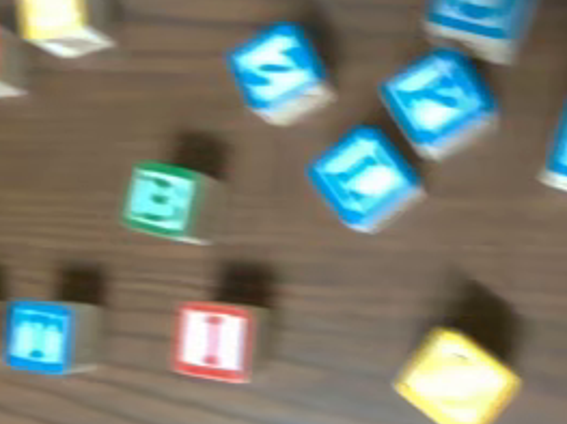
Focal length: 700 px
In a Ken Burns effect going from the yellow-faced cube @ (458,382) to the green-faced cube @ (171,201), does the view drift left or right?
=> left
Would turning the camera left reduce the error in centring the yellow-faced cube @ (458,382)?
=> no
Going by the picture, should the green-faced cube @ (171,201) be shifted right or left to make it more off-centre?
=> left
